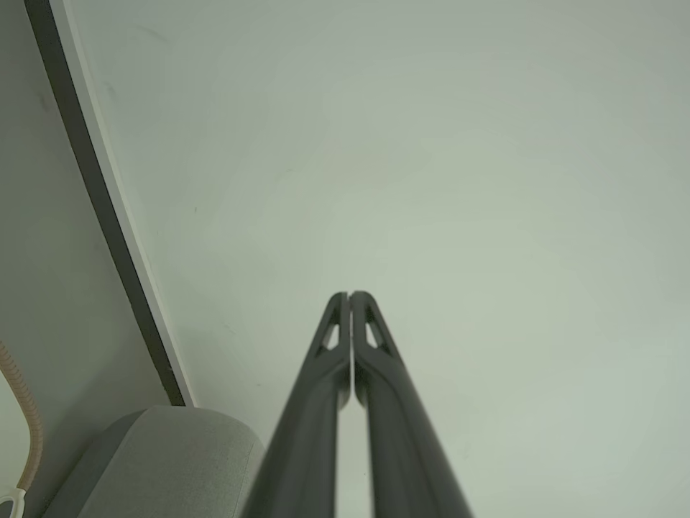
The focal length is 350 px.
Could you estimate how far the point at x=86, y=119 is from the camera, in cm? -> Roughly 58.6 centimeters from the viewpoint.
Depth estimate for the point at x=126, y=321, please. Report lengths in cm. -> 77.2 centimeters.
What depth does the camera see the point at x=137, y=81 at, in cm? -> Estimated at 56.8 centimeters.
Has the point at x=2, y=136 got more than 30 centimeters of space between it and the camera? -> Yes.
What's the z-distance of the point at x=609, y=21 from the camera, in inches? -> About 19.8 inches.
